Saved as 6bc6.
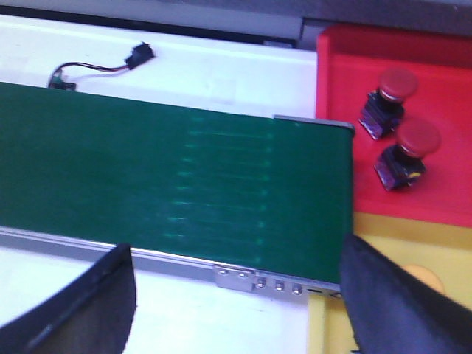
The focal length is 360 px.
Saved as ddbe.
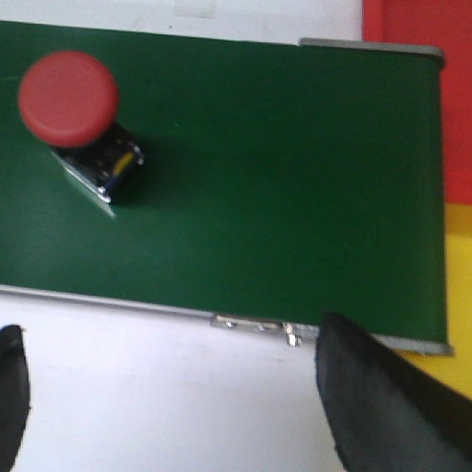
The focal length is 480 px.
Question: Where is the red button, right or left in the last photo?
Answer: left

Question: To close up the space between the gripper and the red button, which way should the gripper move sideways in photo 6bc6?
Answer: right

